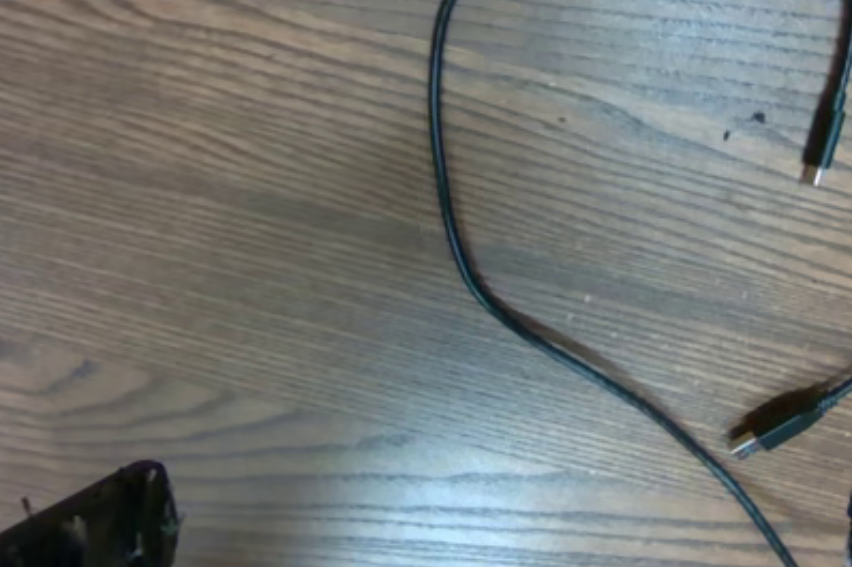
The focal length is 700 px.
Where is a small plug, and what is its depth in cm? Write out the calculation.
Position in the image: (782, 420)
Edges: (731, 444), (821, 399)
Size in the image = √((821 − 731)² + (444 − 399)²) = 101 px
Real size ≈ 4.3 cm
Depth = focal length × real size / size in the image = 700 × 4.3 / 101 = 29.8 cm
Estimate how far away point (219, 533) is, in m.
0.322
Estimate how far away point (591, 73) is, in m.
0.271
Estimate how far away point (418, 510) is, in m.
0.316
